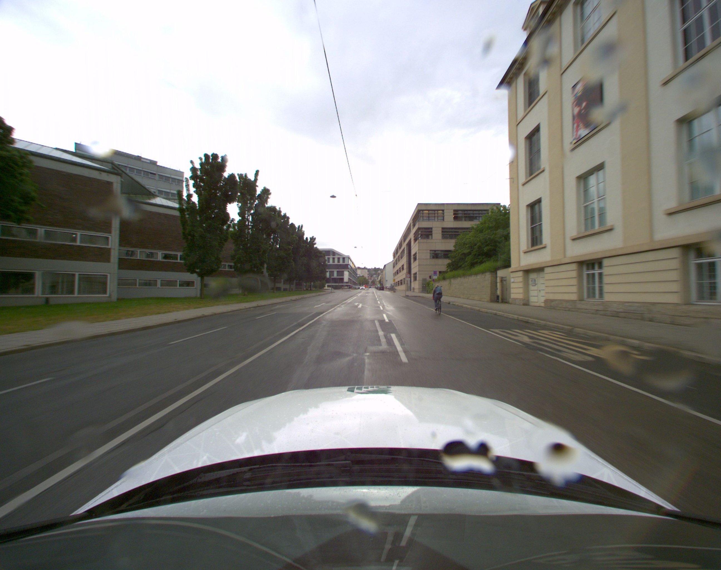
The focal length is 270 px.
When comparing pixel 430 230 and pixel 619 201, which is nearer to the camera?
pixel 619 201

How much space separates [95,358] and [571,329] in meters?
13.7

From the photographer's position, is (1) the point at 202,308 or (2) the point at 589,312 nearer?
(2) the point at 589,312

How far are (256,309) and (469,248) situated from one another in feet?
89.9

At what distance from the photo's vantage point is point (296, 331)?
9146mm

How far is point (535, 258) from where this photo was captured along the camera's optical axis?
1756 centimetres

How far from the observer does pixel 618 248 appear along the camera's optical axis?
451 inches

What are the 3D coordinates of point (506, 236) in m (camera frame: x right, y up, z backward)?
(14.33, 4.69, -27.43)

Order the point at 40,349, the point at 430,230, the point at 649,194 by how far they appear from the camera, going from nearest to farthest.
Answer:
the point at 40,349
the point at 649,194
the point at 430,230

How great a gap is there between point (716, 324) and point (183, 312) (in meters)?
22.7

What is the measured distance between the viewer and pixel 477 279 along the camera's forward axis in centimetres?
2570

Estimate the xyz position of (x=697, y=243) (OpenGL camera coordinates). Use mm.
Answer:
(11056, 1306, -8980)

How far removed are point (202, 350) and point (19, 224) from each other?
17197mm

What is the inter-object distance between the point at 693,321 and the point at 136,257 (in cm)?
3834

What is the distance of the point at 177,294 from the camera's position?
29.2 metres

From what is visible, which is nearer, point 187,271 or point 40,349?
point 40,349

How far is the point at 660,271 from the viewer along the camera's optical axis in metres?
9.84

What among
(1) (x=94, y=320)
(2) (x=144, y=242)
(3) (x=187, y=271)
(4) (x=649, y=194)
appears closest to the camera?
(4) (x=649, y=194)

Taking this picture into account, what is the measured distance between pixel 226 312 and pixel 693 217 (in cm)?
2163

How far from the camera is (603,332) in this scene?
27.0ft

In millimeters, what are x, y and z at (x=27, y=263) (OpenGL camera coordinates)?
(-22119, 1311, -17629)

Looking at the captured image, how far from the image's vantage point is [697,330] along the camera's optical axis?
318 inches

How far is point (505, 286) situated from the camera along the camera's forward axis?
2255 centimetres
